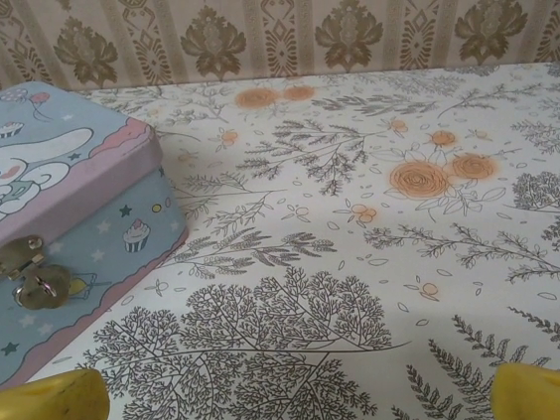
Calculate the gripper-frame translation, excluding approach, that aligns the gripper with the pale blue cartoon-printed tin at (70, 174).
That's 10.3 cm to the left and 2.4 cm up.

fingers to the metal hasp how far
approx 13.9 cm

